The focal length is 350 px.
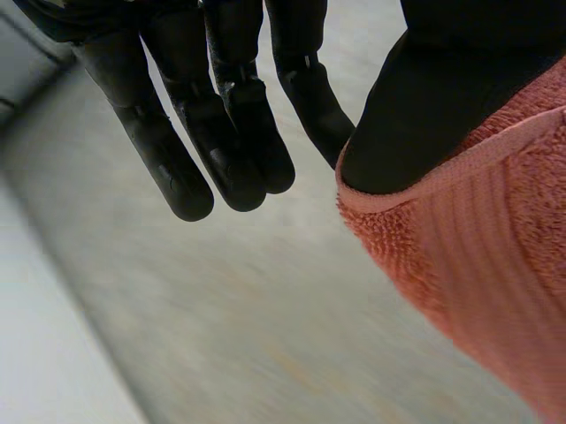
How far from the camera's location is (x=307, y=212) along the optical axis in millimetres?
618

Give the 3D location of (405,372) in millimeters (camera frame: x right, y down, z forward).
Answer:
(161, 209, 458)

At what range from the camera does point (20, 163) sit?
1.05 metres

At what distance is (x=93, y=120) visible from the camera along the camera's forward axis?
1012 mm

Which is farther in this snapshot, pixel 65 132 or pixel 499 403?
pixel 65 132

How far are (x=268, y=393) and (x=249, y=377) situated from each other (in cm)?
3.8

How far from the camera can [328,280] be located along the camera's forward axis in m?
0.55

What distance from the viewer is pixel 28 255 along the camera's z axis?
80.4 cm

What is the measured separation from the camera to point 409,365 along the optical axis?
460 millimetres

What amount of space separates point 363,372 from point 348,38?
0.69m

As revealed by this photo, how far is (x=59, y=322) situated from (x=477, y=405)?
73.6 cm

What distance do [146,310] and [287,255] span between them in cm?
29.2

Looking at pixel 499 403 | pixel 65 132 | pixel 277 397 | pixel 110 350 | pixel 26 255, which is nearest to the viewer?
pixel 499 403

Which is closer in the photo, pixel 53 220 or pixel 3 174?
pixel 53 220

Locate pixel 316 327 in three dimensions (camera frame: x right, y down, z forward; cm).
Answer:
(4.9, 17.0, 52.5)

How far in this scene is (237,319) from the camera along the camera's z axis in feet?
1.89

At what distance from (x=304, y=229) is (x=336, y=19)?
541mm

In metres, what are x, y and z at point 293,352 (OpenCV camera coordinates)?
(0.014, 0.208, 0.521)

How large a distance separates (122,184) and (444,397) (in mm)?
780

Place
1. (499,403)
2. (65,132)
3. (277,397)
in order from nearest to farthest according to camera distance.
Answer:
(499,403) → (277,397) → (65,132)

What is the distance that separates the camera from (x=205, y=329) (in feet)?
1.93

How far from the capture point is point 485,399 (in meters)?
0.42

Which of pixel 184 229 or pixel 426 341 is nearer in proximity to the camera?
pixel 426 341
